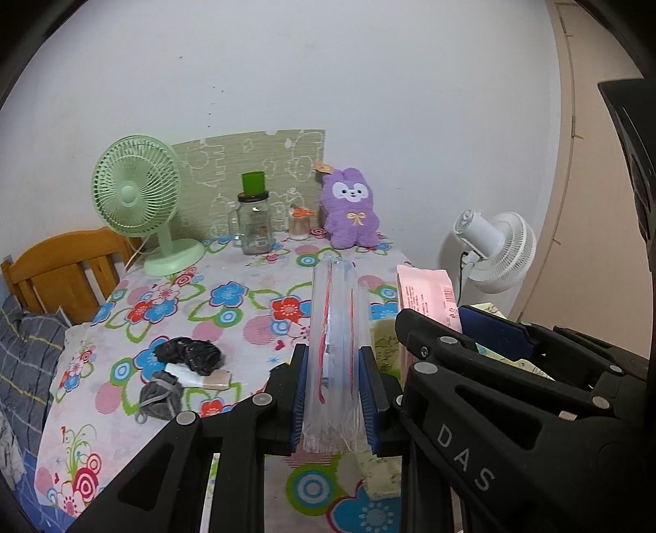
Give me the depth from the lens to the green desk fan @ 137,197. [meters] About 0.346 meters from the camera.
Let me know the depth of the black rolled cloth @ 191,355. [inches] It's roughly 10.6 inches from the lens.
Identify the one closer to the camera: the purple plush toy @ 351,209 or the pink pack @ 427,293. Should be the pink pack.
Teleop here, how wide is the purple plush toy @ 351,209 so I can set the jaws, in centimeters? Approximately 12.5 centimeters.
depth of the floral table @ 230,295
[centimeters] Estimated at 43.1 centimeters.
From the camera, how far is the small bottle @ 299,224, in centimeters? Around 61.1 centimeters.
